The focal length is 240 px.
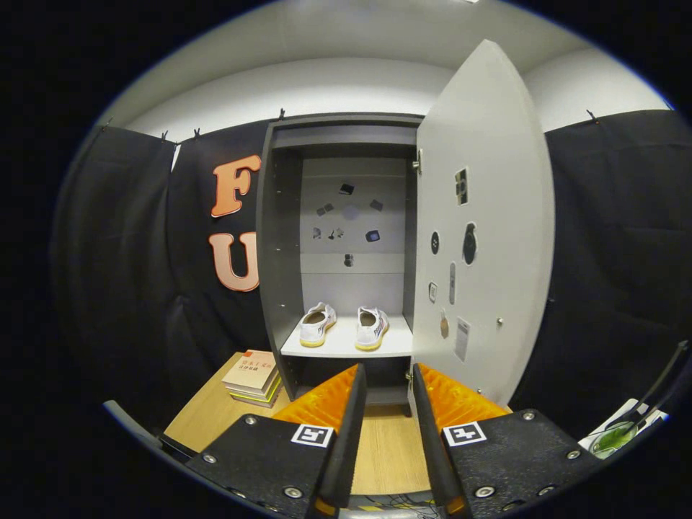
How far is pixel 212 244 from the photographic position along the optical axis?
1022 mm

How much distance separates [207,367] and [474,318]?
1.371 m

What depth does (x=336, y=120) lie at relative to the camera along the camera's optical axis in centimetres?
42.9

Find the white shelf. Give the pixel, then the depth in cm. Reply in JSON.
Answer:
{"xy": [344, 347], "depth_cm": 54.6}

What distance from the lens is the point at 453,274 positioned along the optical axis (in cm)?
27.3

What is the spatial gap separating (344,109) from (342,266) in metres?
0.860

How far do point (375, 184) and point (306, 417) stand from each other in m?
0.780

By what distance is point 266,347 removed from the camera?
1.091 m

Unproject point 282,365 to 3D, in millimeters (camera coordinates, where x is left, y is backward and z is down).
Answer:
(173, -529, 299)

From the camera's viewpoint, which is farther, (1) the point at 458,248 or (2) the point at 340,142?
(2) the point at 340,142

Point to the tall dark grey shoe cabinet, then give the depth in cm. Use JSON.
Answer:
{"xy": [280, 251], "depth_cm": 60.2}

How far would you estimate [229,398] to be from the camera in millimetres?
623

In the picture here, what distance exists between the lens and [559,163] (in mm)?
653

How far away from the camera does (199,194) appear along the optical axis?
0.982 metres

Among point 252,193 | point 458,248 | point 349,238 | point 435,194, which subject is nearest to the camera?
point 458,248

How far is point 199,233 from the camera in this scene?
3.336 feet

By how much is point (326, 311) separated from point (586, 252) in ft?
3.297

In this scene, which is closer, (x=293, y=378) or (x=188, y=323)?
(x=293, y=378)

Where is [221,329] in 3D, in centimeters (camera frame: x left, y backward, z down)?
(69.4, -110.9, 41.8)
